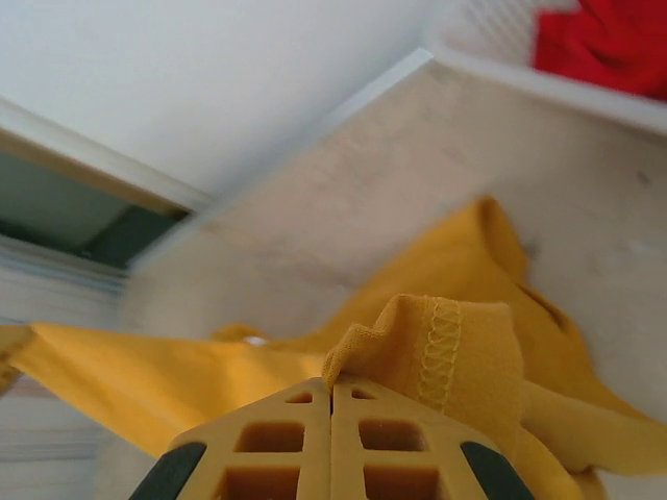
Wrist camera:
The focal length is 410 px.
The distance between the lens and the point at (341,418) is 7.1 centimetres.
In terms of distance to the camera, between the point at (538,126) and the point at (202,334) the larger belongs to the point at (202,334).
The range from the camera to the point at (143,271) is 84.7 centimetres.
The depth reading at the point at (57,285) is 84.3 centimetres.
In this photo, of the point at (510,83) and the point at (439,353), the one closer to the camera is the point at (439,353).
